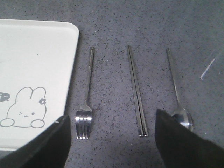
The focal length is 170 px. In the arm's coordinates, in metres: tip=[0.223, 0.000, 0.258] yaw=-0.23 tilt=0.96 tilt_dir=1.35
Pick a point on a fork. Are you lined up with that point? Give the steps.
Fork: at (86, 94)
Spot straight below the gripper: (116, 164)
Offset right in the image ≈ -0.050 m
Offset up in the image ≈ 0.107 m
Image right, in the arm's axes = (cos(yaw), sin(yaw)) = (cos(-0.23), sin(-0.23)) = (0.974, -0.228)
Image up, in the arm's axes = (-sin(yaw), cos(yaw)) = (0.228, 0.974)
Move = offset right × image right + offset up × image up = -0.050 × (0.974, -0.228) + 0.107 × (0.228, 0.974) = (-0.024, 0.116) m
Target = tip + move = (0.223, 0.000) + (-0.024, 0.116) = (0.199, 0.116) m
Distance to move = √((-0.024)² + 0.116²) = 0.118 m
Lined up (within 0.02 m)? 0.118 ≥ 0.02, so no
